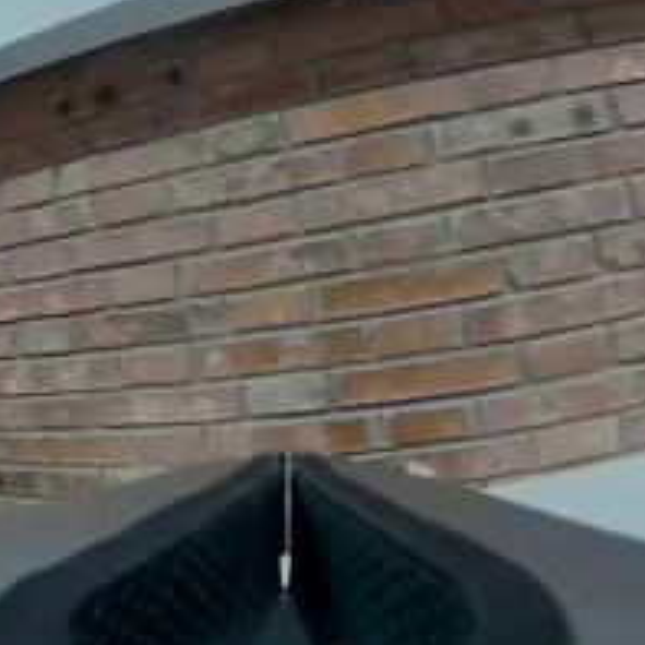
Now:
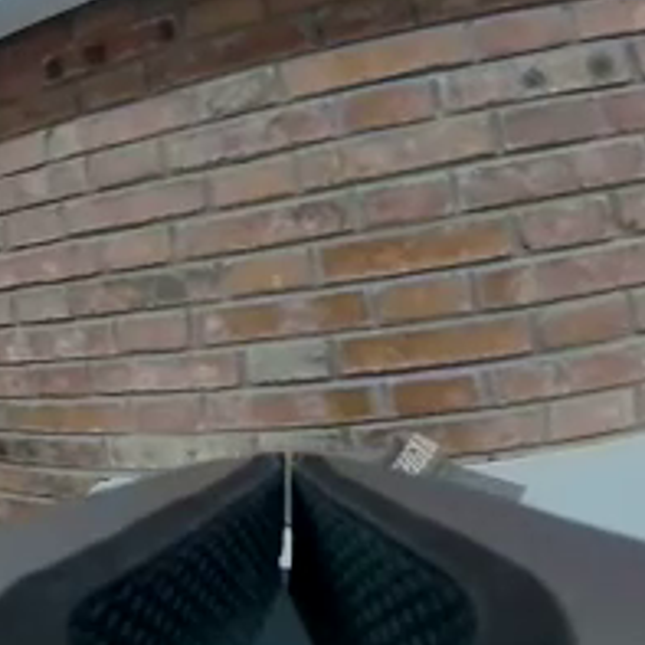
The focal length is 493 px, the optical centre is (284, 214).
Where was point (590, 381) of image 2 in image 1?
[576, 410]
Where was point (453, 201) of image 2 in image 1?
[446, 242]
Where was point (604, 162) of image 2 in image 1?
[586, 204]
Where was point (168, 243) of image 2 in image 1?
[173, 280]
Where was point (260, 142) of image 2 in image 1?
[263, 185]
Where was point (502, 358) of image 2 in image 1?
[492, 389]
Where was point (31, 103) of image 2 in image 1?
[39, 141]
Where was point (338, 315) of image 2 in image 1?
[337, 350]
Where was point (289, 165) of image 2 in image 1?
[291, 207]
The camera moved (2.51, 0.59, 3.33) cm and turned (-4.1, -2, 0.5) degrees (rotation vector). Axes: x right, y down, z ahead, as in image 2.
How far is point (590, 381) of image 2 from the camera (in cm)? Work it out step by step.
Match in image 1: (576, 410)
Lens distortion: too large to triangulate
Depth by eye ≈ 52.7 cm
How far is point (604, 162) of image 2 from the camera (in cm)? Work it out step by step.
Match in image 1: (586, 204)
Lens distortion: too large to triangulate
Depth by eye ≈ 52.5 cm
